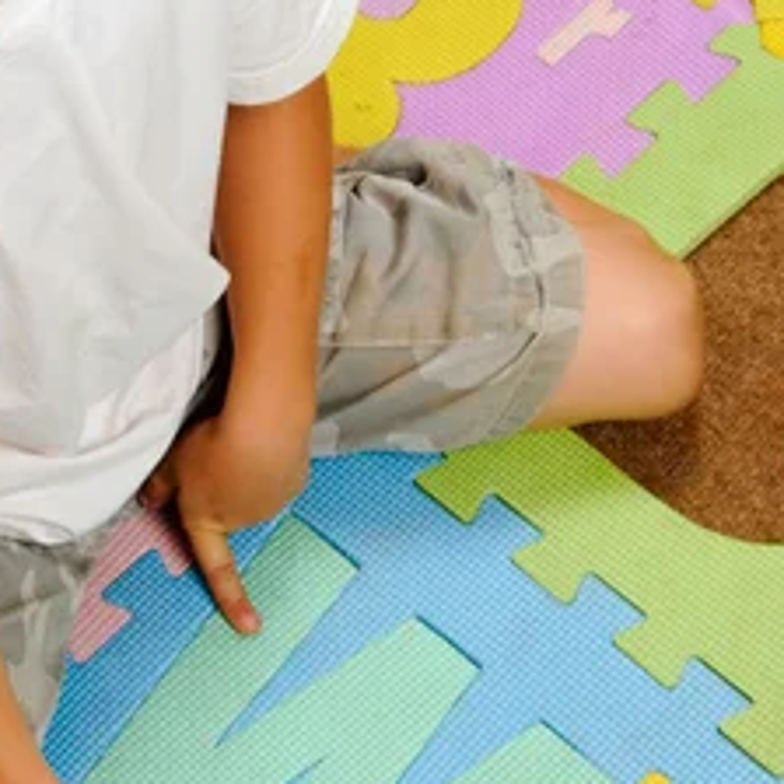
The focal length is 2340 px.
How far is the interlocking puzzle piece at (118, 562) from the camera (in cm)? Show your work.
Opposite edges: (72, 654), (183, 553)
Real size ≈ 7.6 cm
Size in pixels = √((183 - 72)² + (654 - 553)²) = 150 px
Depth = focal length × real size / size in pixels = 2340 × 7.6 / 150 = 118.6 cm
